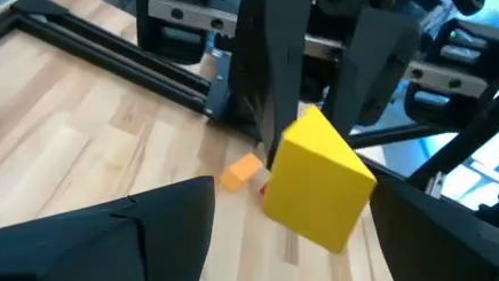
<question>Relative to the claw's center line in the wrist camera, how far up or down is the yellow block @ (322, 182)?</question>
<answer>I'd say 0.4cm up.</answer>
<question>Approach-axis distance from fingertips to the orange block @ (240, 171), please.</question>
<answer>Around 38.2cm to go.</answer>
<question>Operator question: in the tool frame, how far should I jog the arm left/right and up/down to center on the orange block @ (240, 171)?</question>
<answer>You'd move 3.7cm left and 18.3cm down.</answer>
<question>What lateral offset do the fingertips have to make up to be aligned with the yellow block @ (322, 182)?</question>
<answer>0.8cm right, more or less.</answer>
